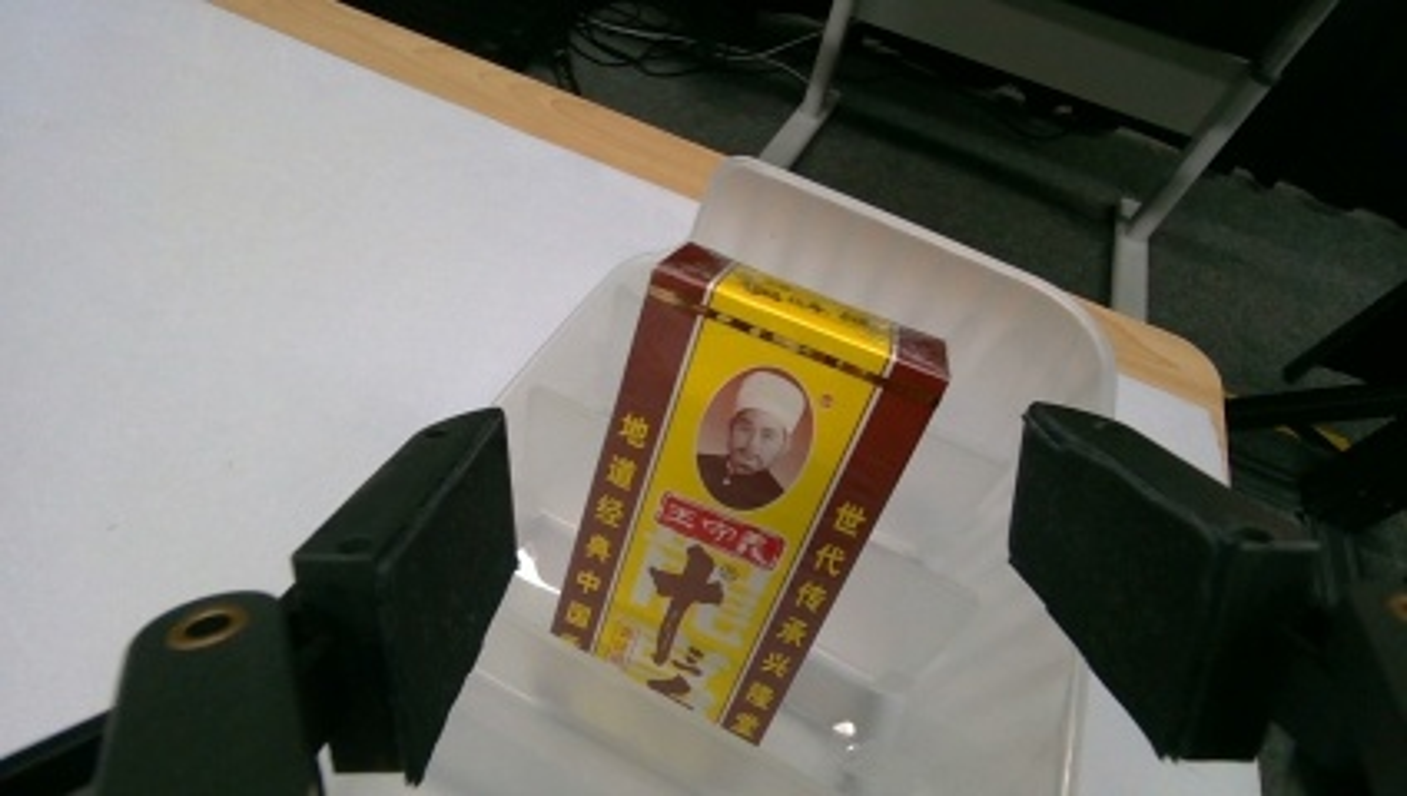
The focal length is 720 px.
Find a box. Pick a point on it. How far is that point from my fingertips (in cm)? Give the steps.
Where the fingertips would meet: at (759, 439), depth: about 11.2 cm
Box: at (784, 389), depth: about 14.0 cm
Forward = object depth - fingertip depth = 14.0 - 11.2 = 2.8 cm
Right of the fingertips: about 0.7 cm
Down from the fingertips: about -0.8 cm
Total distance = sqrt(forward^2 + right^2 + down^2) = sqrt(2.8^2 + 0.7^2 + (-0.8)^2) = 3.0 cm
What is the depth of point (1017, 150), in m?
1.74
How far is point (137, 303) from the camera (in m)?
0.26
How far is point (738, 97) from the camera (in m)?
1.71
